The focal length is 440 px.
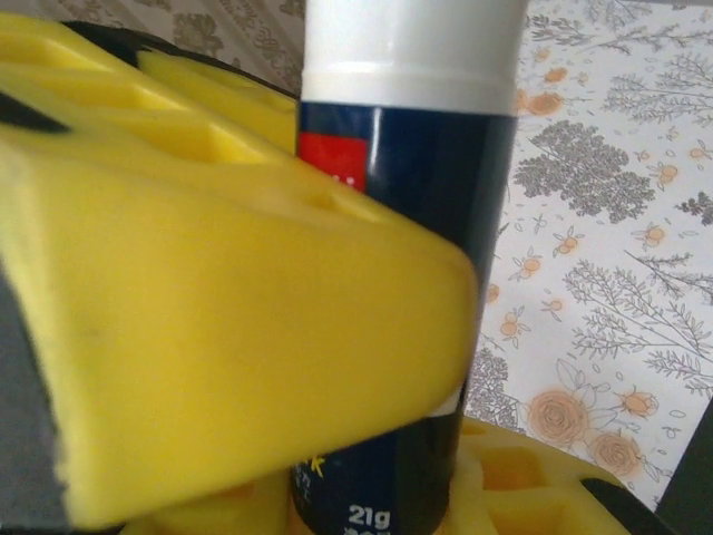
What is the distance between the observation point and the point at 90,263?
0.027 metres

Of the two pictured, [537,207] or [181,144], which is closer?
[181,144]

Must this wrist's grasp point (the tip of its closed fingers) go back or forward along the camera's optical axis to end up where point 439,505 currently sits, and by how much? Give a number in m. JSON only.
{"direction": "back", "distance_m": 0.036}

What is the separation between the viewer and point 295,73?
0.683 m

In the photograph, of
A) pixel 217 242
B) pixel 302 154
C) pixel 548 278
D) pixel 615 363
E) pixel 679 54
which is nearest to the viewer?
pixel 217 242

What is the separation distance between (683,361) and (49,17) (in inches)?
26.87

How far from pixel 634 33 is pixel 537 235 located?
0.240 meters

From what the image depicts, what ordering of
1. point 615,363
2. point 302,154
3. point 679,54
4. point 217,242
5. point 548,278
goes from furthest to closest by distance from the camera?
point 679,54 > point 548,278 > point 615,363 > point 302,154 > point 217,242

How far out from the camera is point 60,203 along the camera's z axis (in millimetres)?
26

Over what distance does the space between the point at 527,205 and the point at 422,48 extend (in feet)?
1.303

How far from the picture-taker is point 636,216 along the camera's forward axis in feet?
1.165

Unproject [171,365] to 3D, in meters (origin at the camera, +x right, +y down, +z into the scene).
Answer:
(-0.013, 0.007, 0.030)

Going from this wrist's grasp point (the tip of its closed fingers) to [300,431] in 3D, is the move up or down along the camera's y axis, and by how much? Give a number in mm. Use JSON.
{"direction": "up", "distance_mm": 22}

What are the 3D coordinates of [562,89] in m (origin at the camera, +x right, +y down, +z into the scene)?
(0.208, -0.183, 0.444)

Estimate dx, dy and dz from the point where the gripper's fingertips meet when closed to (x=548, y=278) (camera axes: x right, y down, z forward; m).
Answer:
(0.160, -0.026, 0.276)

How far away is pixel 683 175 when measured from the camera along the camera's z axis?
351mm

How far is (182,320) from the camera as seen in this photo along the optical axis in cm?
3.0

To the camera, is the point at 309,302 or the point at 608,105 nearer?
the point at 309,302

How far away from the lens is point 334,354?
35 mm

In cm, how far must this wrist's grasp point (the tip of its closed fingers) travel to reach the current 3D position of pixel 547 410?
28.2

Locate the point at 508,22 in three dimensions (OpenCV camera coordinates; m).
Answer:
(0.015, -0.025, 0.044)

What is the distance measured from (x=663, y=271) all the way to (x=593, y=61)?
0.242 meters

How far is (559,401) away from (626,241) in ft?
0.464

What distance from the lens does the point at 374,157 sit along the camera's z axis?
45mm

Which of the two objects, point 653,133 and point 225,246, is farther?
point 653,133

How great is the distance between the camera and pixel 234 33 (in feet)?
1.969
